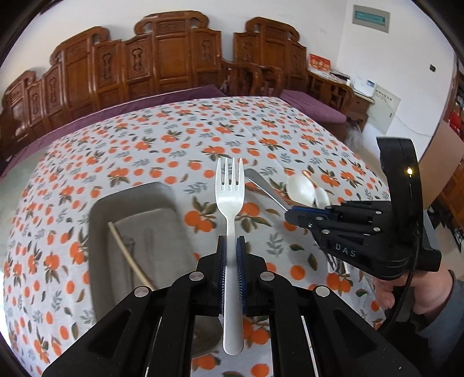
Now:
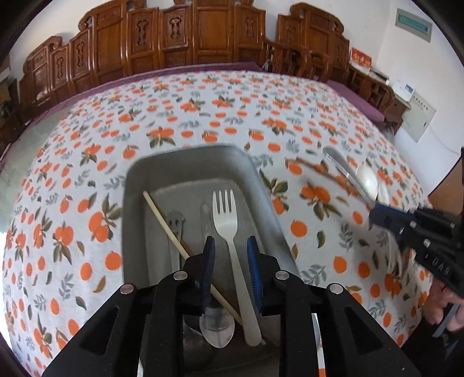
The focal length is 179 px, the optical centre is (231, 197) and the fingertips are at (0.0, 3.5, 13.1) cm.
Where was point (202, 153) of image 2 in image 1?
[141, 190]
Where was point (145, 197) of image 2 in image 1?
[109, 227]
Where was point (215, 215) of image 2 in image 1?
[155, 237]
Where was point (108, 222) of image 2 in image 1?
[83, 249]
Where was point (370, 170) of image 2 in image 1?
[306, 177]
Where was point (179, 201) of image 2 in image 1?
[133, 228]
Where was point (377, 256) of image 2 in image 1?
[315, 258]
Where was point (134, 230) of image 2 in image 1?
[98, 254]
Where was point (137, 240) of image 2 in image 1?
[101, 260]
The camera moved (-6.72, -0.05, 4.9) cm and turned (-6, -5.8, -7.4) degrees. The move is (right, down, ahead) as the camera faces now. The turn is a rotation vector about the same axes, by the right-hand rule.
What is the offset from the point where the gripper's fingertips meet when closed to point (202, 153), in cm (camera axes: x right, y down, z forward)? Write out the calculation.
Match in image 1: (141, 190)
Lens distortion: too large to triangulate
Depth by eye ≈ 18.1 cm
Right of the camera ≈ -3.1 cm
Down from the camera ≈ -4.6 cm
Offset = (right, down, depth) - fingertips = (-3.1, -4.6, 18.1) - (0.0, 3.5, 13.1) = (-3.1, -8.1, 5.0) cm
Between the fingers? no
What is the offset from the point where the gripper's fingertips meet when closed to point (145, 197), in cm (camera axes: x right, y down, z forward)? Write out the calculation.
Match in image 1: (109, 227)
Lens distortion: too large to triangulate
Depth by eye ≈ 17.7 cm
Right of the camera ≈ -9.3 cm
Down from the camera ≈ 0.0 cm
Offset = (right, down, depth) - fingertips = (-9.3, 0.0, 17.7) - (0.0, 3.5, 13.1) = (-9.3, -3.5, 4.6) cm
Between the fingers? no
